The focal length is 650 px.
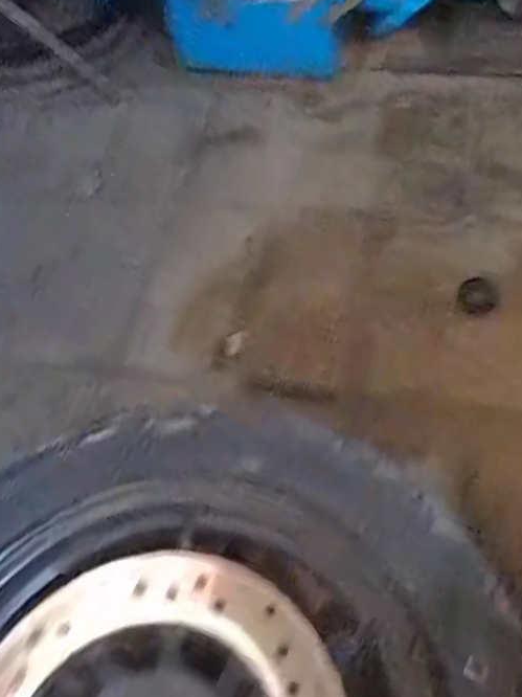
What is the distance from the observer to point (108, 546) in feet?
1.510

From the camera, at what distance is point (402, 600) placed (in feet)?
1.336

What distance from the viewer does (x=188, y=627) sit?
0.390 meters

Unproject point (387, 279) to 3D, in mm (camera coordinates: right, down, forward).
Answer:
(122, -66, 607)

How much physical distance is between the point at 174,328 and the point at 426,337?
0.766ft

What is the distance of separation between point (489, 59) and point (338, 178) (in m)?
0.275

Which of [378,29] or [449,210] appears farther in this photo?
[378,29]

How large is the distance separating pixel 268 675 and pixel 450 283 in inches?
14.81

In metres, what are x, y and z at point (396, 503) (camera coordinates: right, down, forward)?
(0.090, 0.101, 0.429)

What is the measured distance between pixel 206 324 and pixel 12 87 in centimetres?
46.1

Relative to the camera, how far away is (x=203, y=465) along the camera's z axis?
457 millimetres

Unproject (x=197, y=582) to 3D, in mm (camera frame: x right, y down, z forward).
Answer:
(-35, 135, 402)

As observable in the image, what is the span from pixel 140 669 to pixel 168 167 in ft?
1.855

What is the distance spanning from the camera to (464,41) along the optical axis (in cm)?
73.4

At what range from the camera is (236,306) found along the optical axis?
23.91 inches

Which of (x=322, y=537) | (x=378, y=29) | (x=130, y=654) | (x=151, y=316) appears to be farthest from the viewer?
(x=378, y=29)

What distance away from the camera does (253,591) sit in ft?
1.302

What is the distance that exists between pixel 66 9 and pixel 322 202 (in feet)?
1.289

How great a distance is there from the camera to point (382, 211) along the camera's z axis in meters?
0.650

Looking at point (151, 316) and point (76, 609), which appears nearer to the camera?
point (76, 609)

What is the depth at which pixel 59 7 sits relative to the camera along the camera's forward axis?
74.9cm

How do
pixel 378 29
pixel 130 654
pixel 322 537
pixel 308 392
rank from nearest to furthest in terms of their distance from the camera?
pixel 130 654, pixel 322 537, pixel 308 392, pixel 378 29
